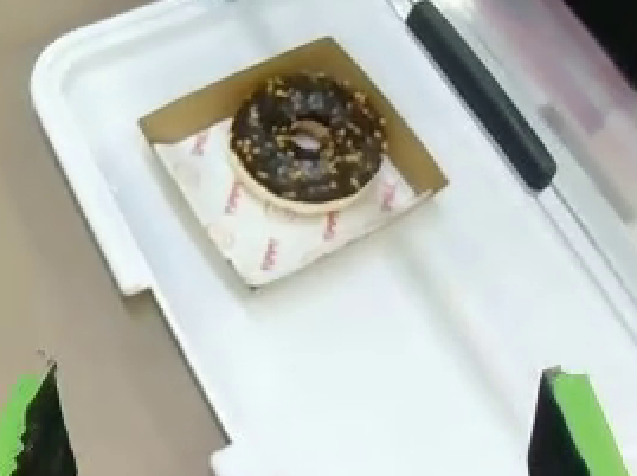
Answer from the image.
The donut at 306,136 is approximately 9 centimeters in width.
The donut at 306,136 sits 52 centimeters from the camera.
